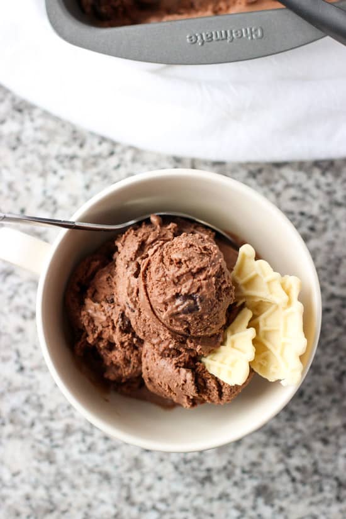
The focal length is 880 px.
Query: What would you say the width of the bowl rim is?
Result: approx. 11.2 cm
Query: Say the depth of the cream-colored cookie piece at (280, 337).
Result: approx. 34.7 cm
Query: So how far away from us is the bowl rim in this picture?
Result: approx. 35.2 cm
